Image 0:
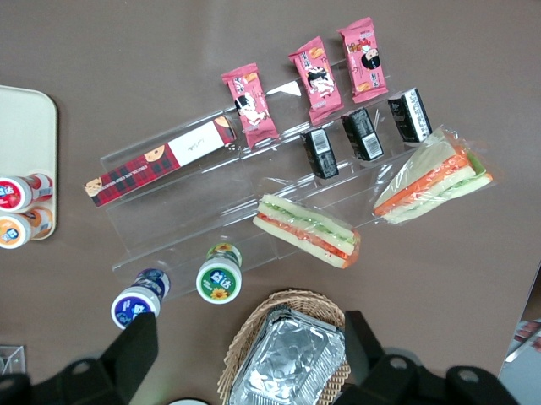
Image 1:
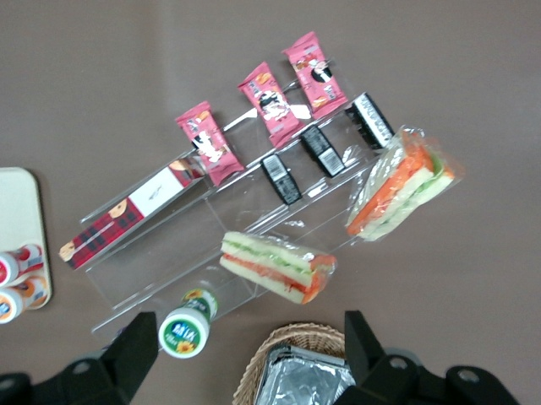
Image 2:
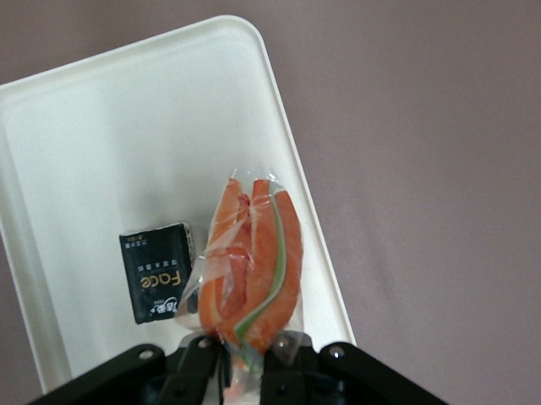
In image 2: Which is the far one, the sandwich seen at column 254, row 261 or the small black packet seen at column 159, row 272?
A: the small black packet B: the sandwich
A
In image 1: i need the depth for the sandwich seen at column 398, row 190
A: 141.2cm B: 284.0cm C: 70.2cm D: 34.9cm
D
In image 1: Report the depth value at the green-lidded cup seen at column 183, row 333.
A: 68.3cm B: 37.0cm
B
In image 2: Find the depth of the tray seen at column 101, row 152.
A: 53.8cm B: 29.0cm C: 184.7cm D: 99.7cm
B
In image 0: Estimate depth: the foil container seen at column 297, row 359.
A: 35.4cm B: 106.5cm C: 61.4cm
C
